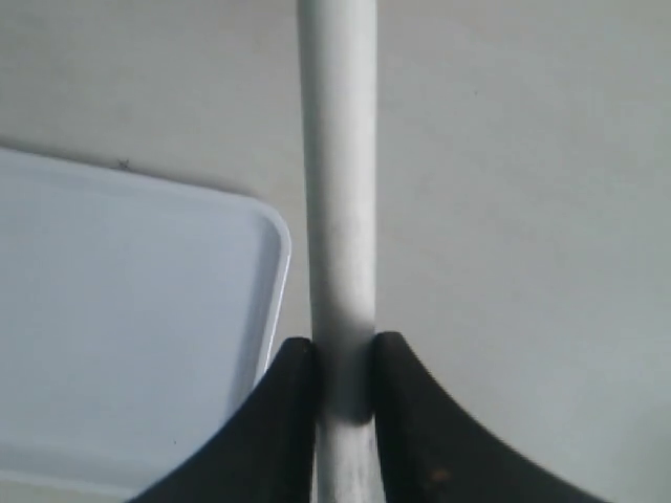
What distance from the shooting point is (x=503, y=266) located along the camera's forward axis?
0.338m

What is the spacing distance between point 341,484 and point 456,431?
1.98 inches

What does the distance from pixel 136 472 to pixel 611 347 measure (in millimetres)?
318

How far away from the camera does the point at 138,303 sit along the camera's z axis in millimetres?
322

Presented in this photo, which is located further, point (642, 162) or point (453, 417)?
point (642, 162)

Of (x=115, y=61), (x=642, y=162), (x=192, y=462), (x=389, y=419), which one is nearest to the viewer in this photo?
(x=192, y=462)

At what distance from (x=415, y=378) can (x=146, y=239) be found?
26.2 cm

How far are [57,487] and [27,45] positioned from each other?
272 millimetres

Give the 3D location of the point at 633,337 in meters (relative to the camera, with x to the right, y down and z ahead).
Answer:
(0.200, 0.071, 0.348)

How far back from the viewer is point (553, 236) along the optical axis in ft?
1.114

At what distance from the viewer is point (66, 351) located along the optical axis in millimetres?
320

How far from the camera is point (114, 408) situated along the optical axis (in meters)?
0.325

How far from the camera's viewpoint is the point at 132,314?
0.322 metres

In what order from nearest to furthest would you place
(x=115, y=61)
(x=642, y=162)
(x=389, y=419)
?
1. (x=389, y=419)
2. (x=115, y=61)
3. (x=642, y=162)

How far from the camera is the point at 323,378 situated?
0.111 meters

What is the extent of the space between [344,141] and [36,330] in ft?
0.973

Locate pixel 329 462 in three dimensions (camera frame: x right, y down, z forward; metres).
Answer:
(-0.001, 0.051, 0.116)

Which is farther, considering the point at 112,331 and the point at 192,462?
the point at 112,331

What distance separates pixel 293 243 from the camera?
0.327 m

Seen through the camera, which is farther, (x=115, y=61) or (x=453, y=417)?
(x=115, y=61)

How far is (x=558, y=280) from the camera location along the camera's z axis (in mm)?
342

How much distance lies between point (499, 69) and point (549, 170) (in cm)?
7.2

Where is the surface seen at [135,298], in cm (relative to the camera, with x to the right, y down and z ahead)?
(-12.3, 4.1, 32.1)
